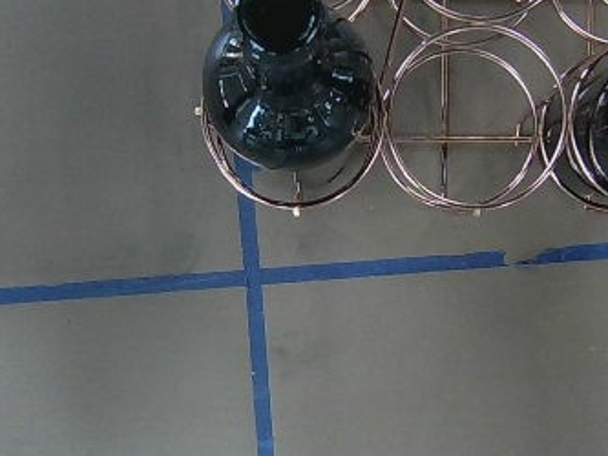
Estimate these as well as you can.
Operator: What is the depth separation between the surface at x=205, y=126 and the surface at x=442, y=20, the farther of the two?
Options: 6.8 centimeters | 2.5 centimeters | 4.1 centimeters
Robot: 6.8 centimeters
Operator: What's the distance between the surface at x=479, y=258 and the surface at x=442, y=20?
Options: 14.5 centimeters | 25.1 centimeters | 43.6 centimeters | 75.8 centimeters
Robot: 14.5 centimeters
Operator: Let me know the depth of the surface at x=481, y=95.
Options: 96.1 centimeters | 51.1 centimeters | 27.2 centimeters | 14.4 centimeters
Robot: 51.1 centimeters
Operator: which is nearer, the surface at x=183, y=258 or the surface at x=570, y=81
Options: the surface at x=183, y=258 | the surface at x=570, y=81
Robot: the surface at x=570, y=81
Operator: From the camera, how far is the surface at x=229, y=300?
Options: 104.5 centimeters | 36.4 centimeters | 73.6 centimeters | 51.8 centimeters
Robot: 51.8 centimeters
Operator: What's the range from the camera to the surface at x=479, y=258?
Options: 51.3 centimeters | 104.8 centimeters
Robot: 51.3 centimeters
Operator: Could you tell me how far apart the surface at x=183, y=258 and the surface at x=570, y=81 really are?
Options: 37.7 centimeters | 24.7 centimeters
Robot: 24.7 centimeters
